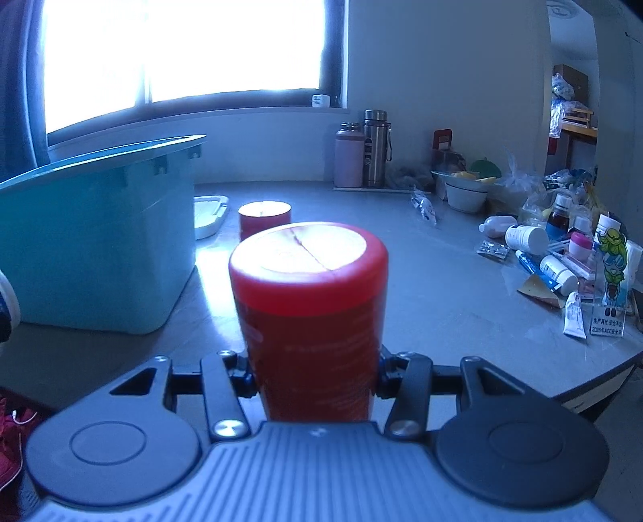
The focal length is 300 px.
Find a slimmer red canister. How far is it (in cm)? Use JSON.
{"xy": [309, 285], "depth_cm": 6.4}
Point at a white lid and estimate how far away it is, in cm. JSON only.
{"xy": [568, 281], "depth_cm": 32.5}
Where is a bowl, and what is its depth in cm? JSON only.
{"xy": [463, 200], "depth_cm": 66.3}
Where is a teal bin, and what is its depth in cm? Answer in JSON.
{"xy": [97, 231], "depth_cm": 19.6}
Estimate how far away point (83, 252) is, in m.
0.204
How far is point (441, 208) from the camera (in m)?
0.693
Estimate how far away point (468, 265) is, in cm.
42.1
